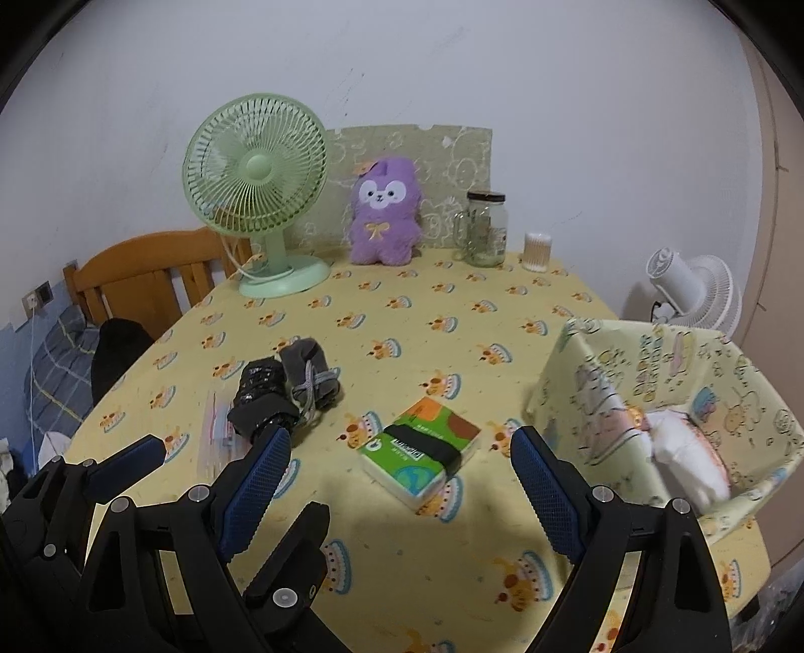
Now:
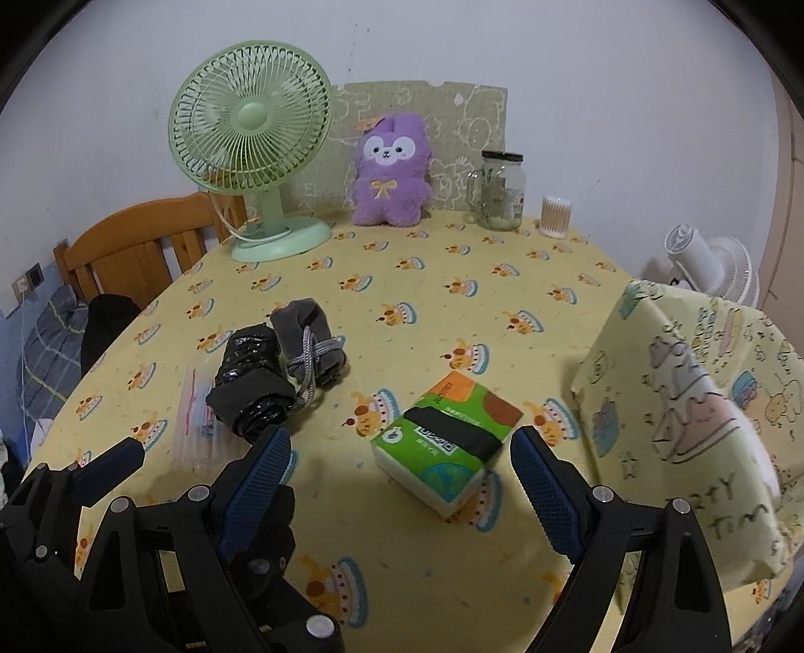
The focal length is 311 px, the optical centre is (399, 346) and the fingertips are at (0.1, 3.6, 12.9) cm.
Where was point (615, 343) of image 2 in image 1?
[555, 371]
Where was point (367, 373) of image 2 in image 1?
[357, 399]
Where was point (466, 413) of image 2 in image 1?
[433, 429]
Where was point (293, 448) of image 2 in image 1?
[295, 455]
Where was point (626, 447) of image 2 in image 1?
[562, 455]
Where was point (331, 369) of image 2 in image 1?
[328, 395]
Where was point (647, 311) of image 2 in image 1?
[575, 344]
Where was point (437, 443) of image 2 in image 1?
[407, 451]
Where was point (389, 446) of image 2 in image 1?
[371, 454]
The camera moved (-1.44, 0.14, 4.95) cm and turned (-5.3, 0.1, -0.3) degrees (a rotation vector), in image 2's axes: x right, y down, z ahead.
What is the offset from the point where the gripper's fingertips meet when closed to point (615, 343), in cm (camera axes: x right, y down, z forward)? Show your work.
In image 1: (555, 371)
Lens distortion: too large to triangulate
Depth ~ 13.9 cm
Right of the camera ~ 11.7 cm
Down from the camera ~ -0.2 cm
Offset = (right, down, depth) - fingertips = (11.7, -0.2, 13.9) - (0.1, 3.6, 12.9) = (11.6, -3.8, 1.0) cm
Between the fingers? no
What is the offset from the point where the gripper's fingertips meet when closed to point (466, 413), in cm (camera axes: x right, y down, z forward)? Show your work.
In image 1: (433, 429)
Lens distortion: small
With the camera's turn undone = (433, 429) rotated by (5.3, -0.1, 0.3) degrees = (431, 399)
Disparity in x = 431 - 466 = -35 px
Pixels from centre = 431 - 399 = 32 px
Depth = (focal length * move right - pixels from centre * move ahead) / disparity = (311 * (-1.44) - 32 * 4.95) / (-35) = (-447.84 - 158.4) / (-35) = -606.24 / (-35) = 17.3 cm
Right of the camera ~ 3.8 cm
Down from the camera ~ 3.9 cm
Offset = (right, down, depth) - fingertips = (3.8, 3.9, 17.3) - (0.1, 3.6, 12.9) = (3.7, 0.3, 4.4) cm
Between the fingers? no
